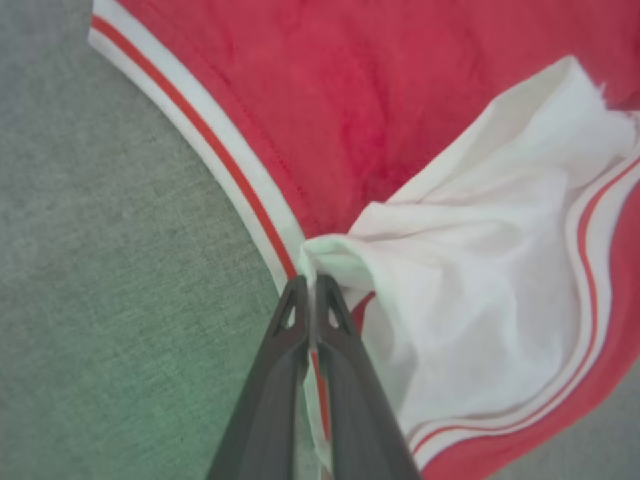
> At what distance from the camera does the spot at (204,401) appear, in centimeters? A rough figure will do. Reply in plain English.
From the viewpoint of this photo, the spot at (204,401) is 12 centimeters away.
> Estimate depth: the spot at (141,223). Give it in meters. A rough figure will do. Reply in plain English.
Seen from the camera, the spot at (141,223) lies at a depth of 0.12 meters.
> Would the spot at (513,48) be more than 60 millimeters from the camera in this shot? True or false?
True
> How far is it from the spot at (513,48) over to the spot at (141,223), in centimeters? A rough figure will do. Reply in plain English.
A straight line from the spot at (513,48) to the spot at (141,223) would be 18 centimeters long.
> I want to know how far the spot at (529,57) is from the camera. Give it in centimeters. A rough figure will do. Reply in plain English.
The spot at (529,57) has a depth from the camera of 15 centimeters.
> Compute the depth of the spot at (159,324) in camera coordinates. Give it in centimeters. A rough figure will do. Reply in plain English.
From the viewpoint of this photo, the spot at (159,324) is 12 centimeters away.
